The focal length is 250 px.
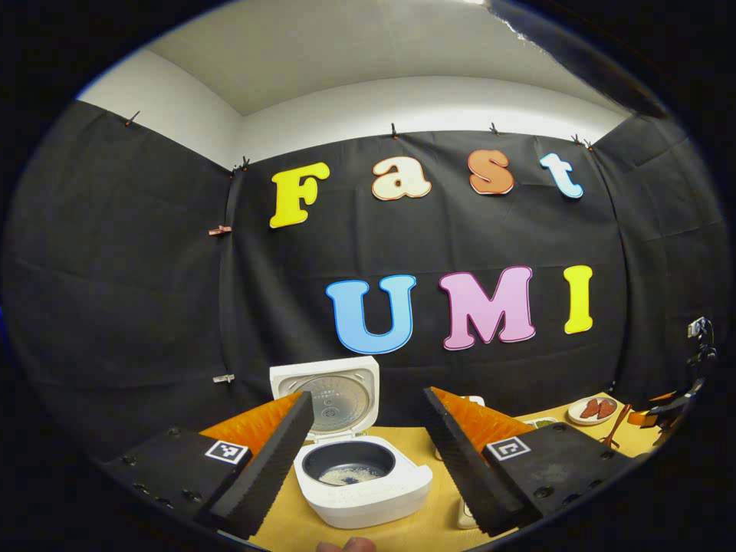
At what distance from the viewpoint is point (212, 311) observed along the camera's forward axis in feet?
2.900

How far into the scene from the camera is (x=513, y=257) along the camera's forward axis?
79.6 cm

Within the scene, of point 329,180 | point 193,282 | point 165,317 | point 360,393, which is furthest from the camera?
point 329,180

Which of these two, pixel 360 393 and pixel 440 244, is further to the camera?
pixel 440 244

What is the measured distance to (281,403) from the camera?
12.4cm

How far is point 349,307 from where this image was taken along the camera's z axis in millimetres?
892

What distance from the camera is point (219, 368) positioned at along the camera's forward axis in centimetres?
83.3

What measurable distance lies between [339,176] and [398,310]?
0.680m

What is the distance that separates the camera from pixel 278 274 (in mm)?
959

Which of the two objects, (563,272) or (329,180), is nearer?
(563,272)

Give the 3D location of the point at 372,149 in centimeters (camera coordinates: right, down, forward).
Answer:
(2.8, -65.2, 97.5)

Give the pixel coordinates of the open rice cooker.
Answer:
(359,475)

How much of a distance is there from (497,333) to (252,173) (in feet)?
4.523

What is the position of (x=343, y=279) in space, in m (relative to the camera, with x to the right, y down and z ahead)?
(-0.093, 0.015, 0.910)

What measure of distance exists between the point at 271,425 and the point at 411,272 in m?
0.808

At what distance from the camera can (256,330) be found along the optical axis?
933 millimetres

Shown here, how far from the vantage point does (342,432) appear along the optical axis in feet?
1.630

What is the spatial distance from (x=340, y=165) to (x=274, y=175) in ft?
1.097
